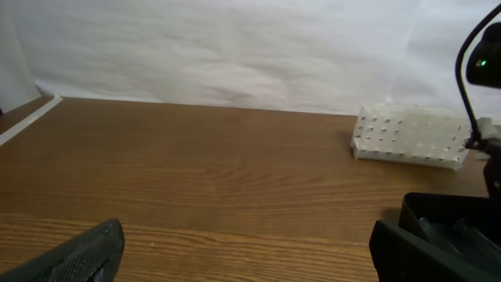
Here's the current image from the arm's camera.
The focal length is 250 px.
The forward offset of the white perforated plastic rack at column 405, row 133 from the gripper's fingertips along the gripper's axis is 13 in.
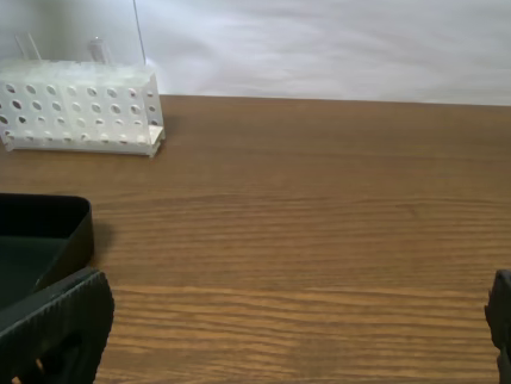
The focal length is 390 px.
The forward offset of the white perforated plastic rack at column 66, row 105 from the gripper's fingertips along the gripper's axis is 13 in.
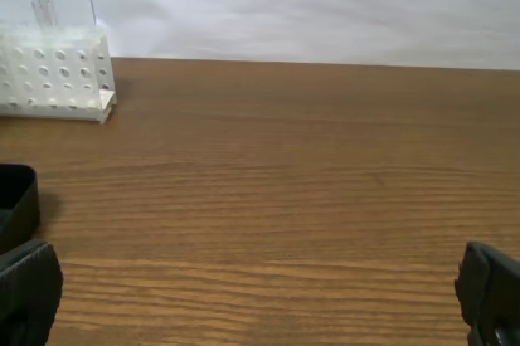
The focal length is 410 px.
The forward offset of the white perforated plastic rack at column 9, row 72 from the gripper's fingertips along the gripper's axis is 13 in.
